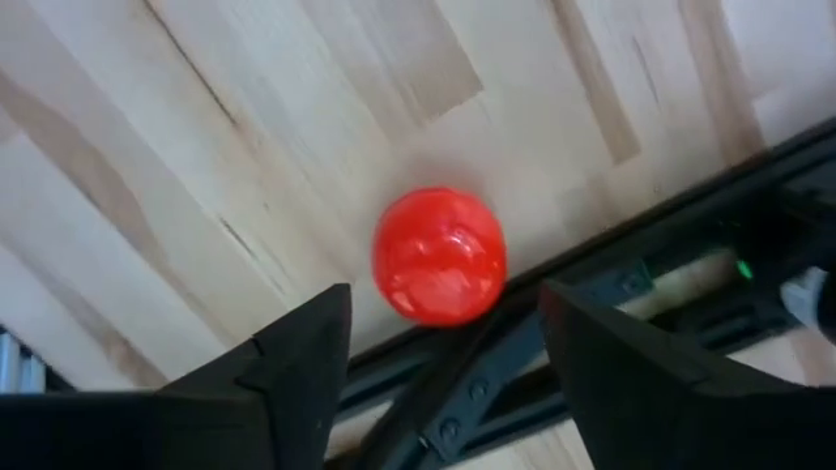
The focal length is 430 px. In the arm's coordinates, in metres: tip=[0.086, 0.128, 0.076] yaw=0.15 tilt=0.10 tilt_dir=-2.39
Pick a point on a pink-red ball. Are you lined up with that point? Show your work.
Pink-red ball: pixel (440, 256)
Where the gripper would land: (457, 237)
Error right in the image ≈ -0.005 m
Error up in the image ≈ -0.006 m
Image right, in the arm's axes = (cos(yaw), sin(yaw)) = (cos(0.15), sin(0.15)) = (0.989, 0.149)
Image up, in the arm's axes = (-sin(yaw), cos(yaw)) = (-0.149, 0.989)
Move = error right × image right + error up × image up = -0.005 × (0.989, 0.149) + (-0.006) × (-0.149, 0.989) = (-0.004, -0.007) m
New position = tip + move = (0.086, 0.128) + (-0.004, -0.007) = (0.082, 0.121) m
Distance to move = √((-0.004)² + (-0.007)²) = 0.008 m
Lined up (within 0.02 m)? 0.008 < 0.02, so yes
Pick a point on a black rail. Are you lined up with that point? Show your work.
Black rail: pixel (630, 246)
Where the gripper would land: (457, 237)
Error right in the image ≈ 0.068 m
Error up in the image ≈ -0.010 m
Image right, in the arm's axes = (cos(yaw), sin(yaw)) = (cos(0.15), sin(0.15)) = (0.989, 0.149)
Image up, in the arm's axes = (-sin(yaw), cos(yaw)) = (-0.149, 0.989)
Move = error right × image right + error up × image up = 0.068 × (0.989, 0.149) + (-0.010) × (-0.149, 0.989) = (0.069, 0.000) m
New position = tip + move = (0.086, 0.128) + (0.069, 0.000) = (0.155, 0.128) m
Distance to move = √(0.069² + 0.000²) = 0.069 m
Lined up (within 0.02 m)? 0.069 ≥ 0.02, so no
